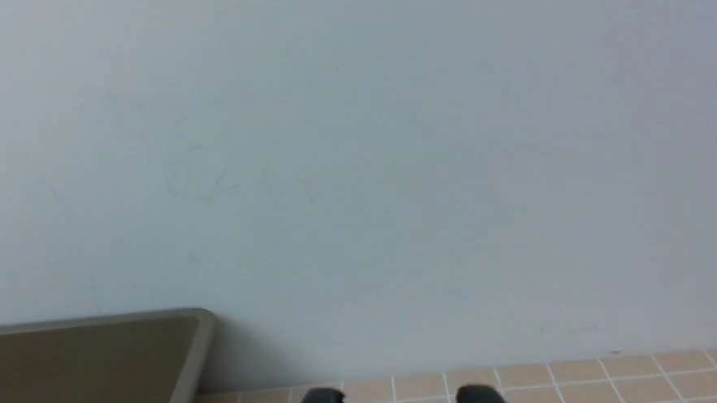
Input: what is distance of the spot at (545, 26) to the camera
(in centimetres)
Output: 58.4
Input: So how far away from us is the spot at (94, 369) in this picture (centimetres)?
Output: 66.8
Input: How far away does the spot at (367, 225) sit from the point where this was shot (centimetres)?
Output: 64.7
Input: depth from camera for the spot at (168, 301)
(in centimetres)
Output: 67.9
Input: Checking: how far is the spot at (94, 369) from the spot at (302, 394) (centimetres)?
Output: 19.0
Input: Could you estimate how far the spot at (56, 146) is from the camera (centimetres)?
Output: 62.9
